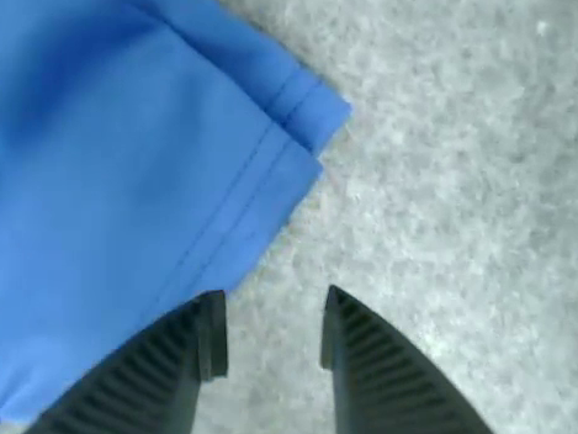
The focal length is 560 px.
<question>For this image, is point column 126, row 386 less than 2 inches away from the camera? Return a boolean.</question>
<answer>False</answer>
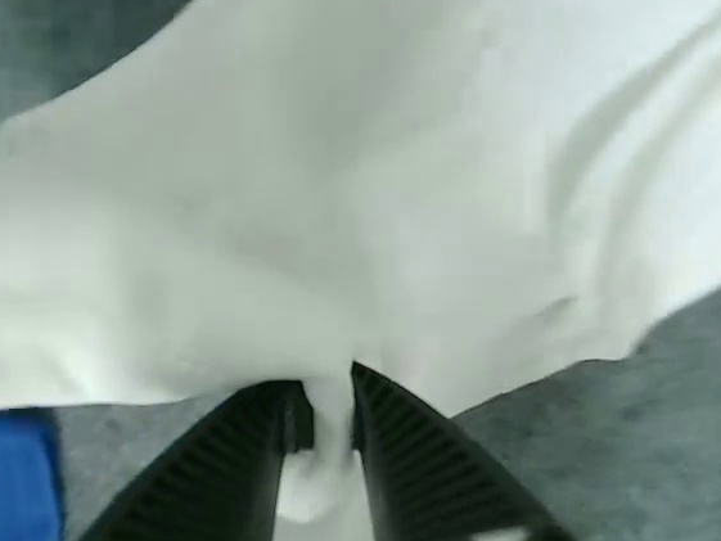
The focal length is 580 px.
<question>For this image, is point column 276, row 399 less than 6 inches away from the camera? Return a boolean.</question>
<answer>True</answer>
